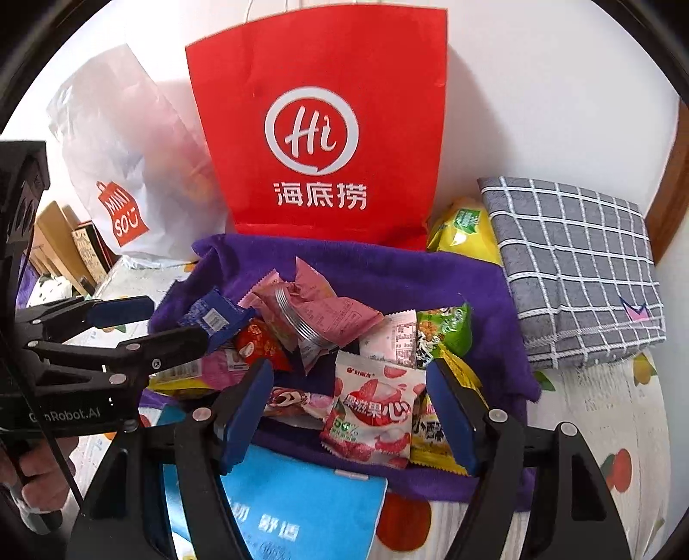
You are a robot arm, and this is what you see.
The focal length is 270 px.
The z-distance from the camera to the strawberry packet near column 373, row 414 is 15.8 centimeters.
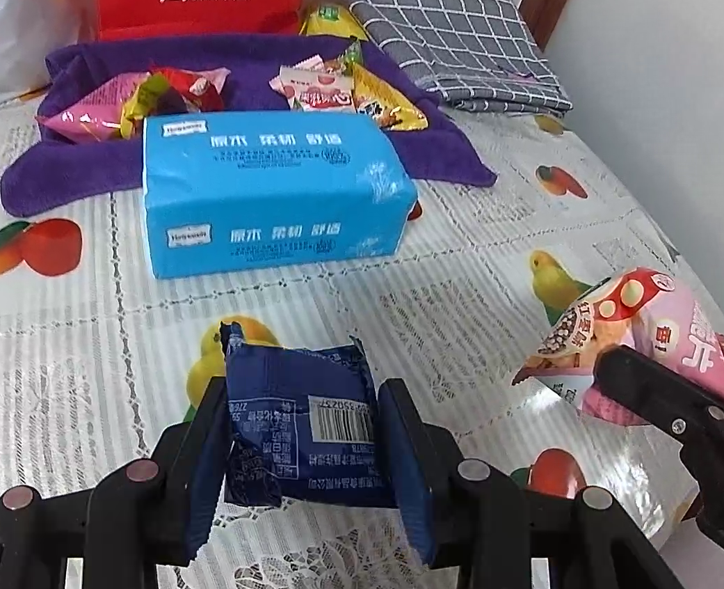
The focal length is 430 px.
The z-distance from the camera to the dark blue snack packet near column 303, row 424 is 10.0 centimeters.
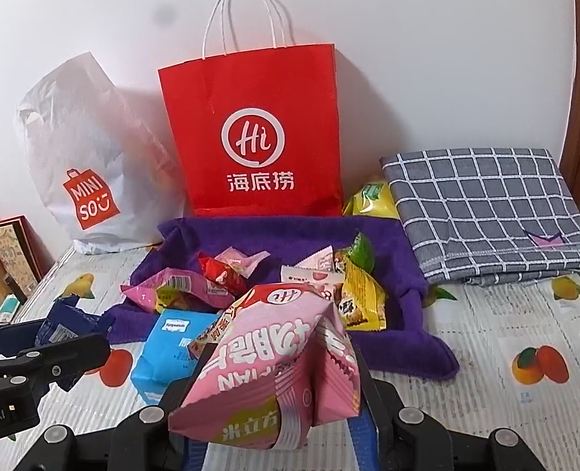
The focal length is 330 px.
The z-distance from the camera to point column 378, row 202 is 47.3 centimeters.
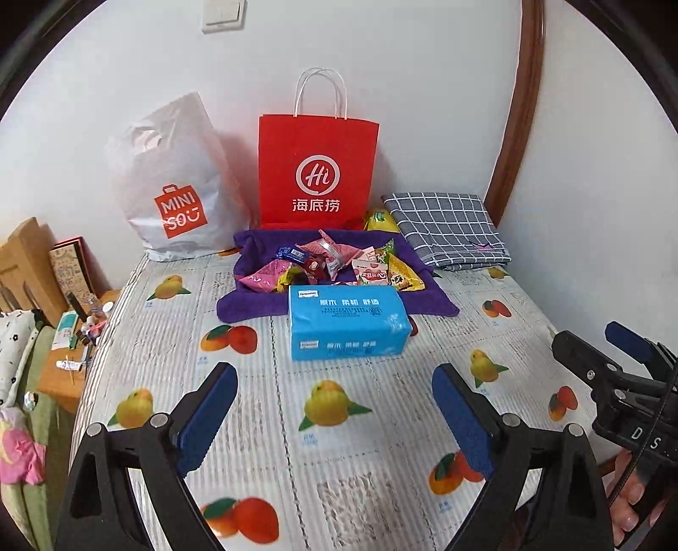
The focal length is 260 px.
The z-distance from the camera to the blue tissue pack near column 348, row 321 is 31.7 centimeters.
